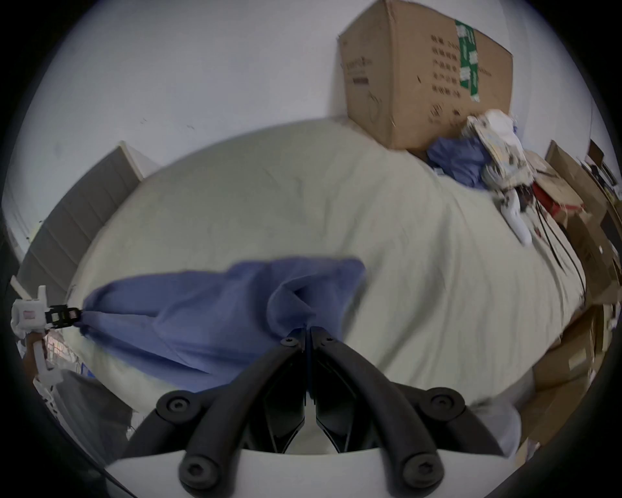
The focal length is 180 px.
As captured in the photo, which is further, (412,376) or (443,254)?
(443,254)

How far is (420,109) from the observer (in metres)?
0.357

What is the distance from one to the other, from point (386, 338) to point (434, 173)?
395 mm

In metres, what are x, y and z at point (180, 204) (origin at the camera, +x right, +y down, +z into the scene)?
(-0.372, -0.129, 0.432)

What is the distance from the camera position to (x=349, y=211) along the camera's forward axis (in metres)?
0.299

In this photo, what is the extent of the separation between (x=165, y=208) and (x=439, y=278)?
2.247ft

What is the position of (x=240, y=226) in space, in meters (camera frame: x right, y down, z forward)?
(-0.128, -0.043, 0.316)

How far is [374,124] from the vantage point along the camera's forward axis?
52.9 centimetres

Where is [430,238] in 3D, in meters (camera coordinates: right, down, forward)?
(0.180, -0.017, 0.241)

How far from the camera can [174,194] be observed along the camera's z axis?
497 millimetres

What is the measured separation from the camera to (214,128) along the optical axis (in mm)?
842

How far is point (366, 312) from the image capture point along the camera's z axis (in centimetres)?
19.0

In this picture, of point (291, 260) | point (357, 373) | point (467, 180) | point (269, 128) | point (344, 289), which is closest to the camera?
point (357, 373)

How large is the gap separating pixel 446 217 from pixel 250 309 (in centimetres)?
33.8

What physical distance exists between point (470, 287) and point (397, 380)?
153 millimetres

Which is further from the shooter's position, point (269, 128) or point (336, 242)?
point (269, 128)

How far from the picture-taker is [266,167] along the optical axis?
468 mm

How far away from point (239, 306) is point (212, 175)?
0.499 m

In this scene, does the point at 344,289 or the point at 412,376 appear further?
the point at 344,289

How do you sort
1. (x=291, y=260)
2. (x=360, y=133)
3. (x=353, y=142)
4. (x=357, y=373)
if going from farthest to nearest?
(x=360, y=133) > (x=353, y=142) > (x=291, y=260) > (x=357, y=373)

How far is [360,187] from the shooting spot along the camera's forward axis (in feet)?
1.119

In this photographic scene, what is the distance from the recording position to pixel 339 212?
0.301m

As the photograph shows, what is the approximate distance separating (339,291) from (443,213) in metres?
0.240
